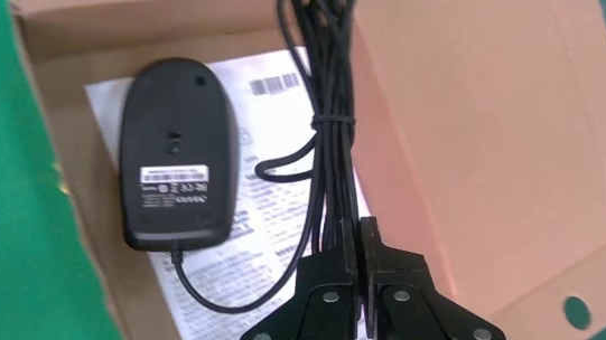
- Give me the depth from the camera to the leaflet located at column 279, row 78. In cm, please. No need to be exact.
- 33 cm
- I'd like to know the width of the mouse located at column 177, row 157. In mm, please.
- 63 mm
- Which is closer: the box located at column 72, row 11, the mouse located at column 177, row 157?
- the box
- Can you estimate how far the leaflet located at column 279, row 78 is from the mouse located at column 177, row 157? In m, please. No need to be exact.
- 0.10 m
